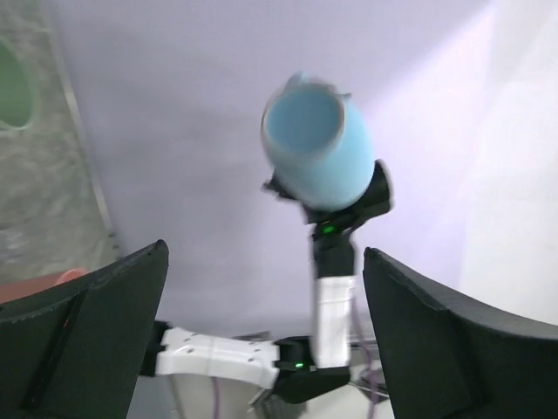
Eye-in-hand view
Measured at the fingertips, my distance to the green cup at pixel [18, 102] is three hundred sixty millimetres.
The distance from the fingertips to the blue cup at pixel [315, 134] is one hundred four millimetres.
